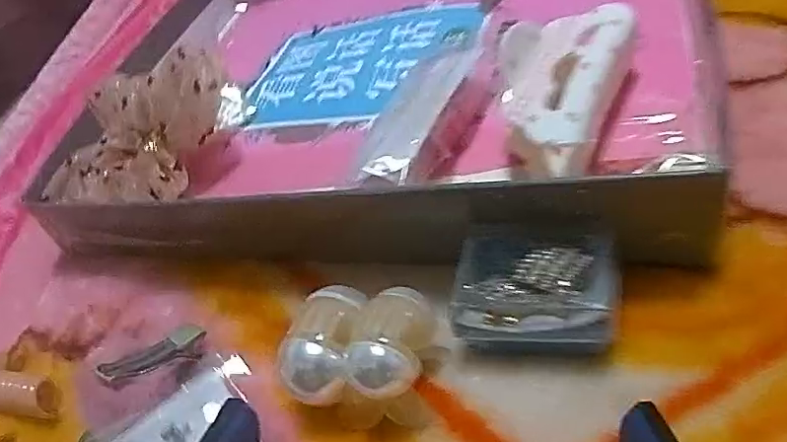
<question>Roughly how long would you say the dark rhinestone clip seen at (535, 286) is? Answer in centimeters. Round it.</question>
<answer>4</answer>
<question>hey which is further back, the pearl hair clip seen at (347, 370) or the blue card</question>
<answer>blue card</answer>
<question>From where this photo was taken, how far away is the dark rhinestone clip seen at (535, 286)? Answer in centimeters. Round it.</question>
<answer>16</answer>
<question>Which one is deeper in the image, the spotted organza scrunchie or the shallow brown box?</question>
<answer>spotted organza scrunchie</answer>
